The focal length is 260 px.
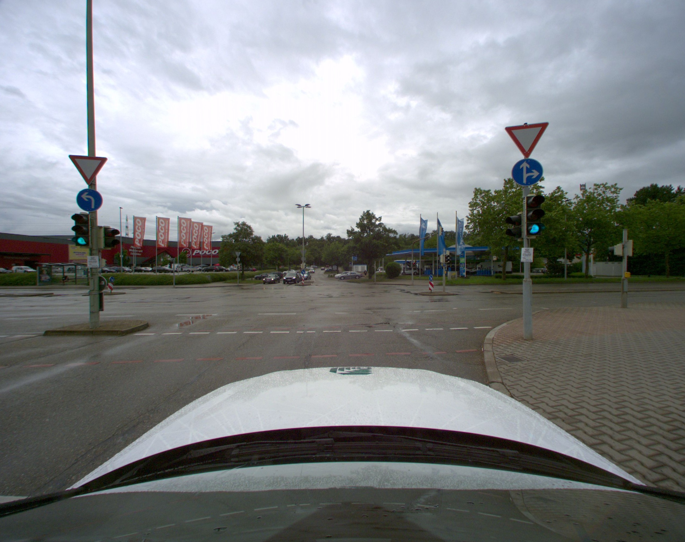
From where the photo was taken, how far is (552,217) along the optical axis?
25.4 metres

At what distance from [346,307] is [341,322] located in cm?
345

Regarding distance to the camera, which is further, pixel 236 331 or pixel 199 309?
pixel 199 309

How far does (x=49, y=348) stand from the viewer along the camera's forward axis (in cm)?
549

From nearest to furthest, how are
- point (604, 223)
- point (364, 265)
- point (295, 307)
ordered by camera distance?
1. point (295, 307)
2. point (604, 223)
3. point (364, 265)

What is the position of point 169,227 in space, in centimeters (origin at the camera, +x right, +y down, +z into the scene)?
(-2464, -574, 3541)

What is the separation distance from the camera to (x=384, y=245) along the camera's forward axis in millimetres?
37984

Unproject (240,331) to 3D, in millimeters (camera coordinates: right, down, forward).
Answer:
(-2948, 1680, 7067)

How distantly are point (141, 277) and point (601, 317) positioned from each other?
4294 centimetres

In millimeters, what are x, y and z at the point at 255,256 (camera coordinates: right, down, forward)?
(-14758, -2116, 41442)

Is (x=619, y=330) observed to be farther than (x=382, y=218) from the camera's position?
No

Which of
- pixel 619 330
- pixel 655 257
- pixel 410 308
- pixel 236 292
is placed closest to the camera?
pixel 619 330

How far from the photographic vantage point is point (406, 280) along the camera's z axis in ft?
125

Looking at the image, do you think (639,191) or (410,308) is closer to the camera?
(410,308)

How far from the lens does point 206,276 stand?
3811 cm

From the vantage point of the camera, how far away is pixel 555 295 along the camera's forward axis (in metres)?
16.3

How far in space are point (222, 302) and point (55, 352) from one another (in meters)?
8.78

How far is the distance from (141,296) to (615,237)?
5263 cm

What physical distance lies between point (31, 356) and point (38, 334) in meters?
2.90

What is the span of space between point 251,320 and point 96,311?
8038mm

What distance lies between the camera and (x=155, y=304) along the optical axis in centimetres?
1363

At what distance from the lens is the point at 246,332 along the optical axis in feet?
22.9

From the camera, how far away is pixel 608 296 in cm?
1537
